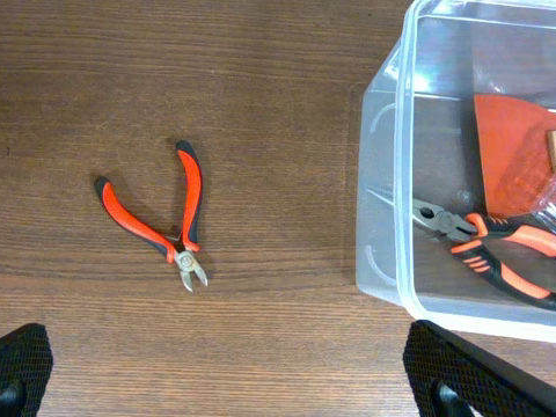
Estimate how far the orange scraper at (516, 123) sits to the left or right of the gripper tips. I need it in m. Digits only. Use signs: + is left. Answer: -0.230
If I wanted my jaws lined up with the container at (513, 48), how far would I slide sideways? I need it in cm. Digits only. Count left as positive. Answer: -18.3
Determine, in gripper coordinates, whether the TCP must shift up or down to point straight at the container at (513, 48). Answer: up
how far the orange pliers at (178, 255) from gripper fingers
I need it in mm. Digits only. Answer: 179
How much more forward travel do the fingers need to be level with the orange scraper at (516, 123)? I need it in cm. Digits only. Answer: 23.0
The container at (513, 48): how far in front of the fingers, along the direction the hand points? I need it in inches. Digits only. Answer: 7.6
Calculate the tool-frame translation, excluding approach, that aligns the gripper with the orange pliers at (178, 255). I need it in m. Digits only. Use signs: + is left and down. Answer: 0.037, 0.077
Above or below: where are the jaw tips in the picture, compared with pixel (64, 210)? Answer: below
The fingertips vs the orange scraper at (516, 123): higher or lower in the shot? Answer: lower
